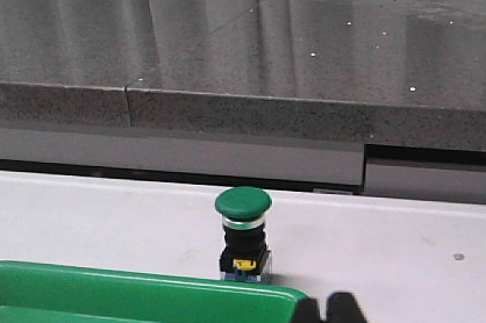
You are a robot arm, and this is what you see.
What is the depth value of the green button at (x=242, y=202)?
Its depth is about 0.387 metres.
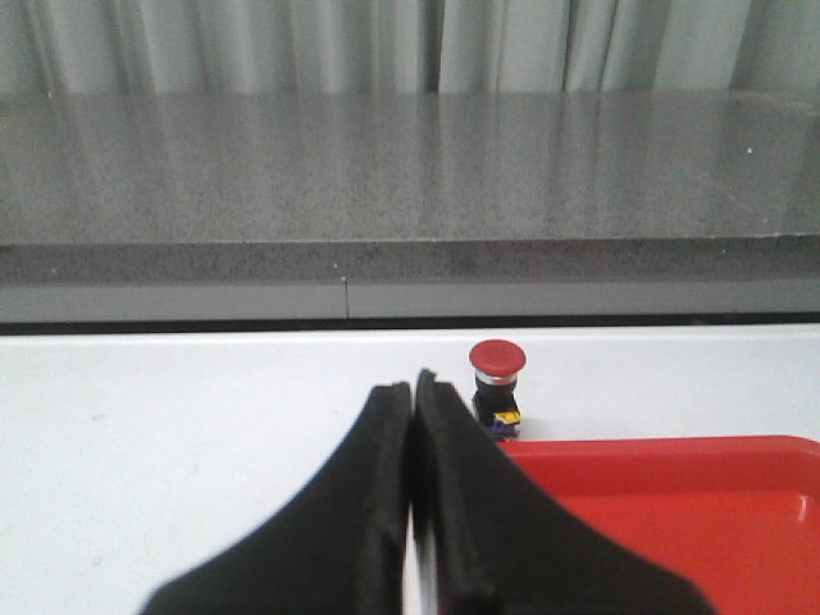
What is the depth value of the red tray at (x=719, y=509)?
Its depth is about 0.405 metres.
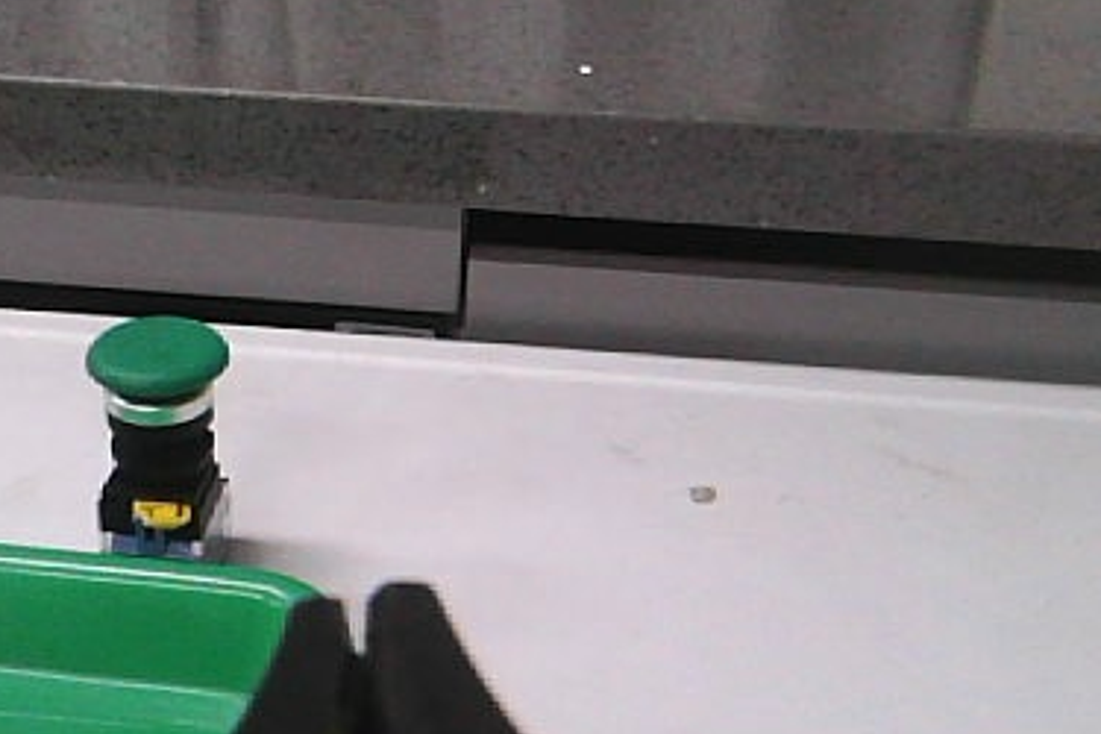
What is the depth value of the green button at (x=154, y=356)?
Its depth is about 0.387 metres.
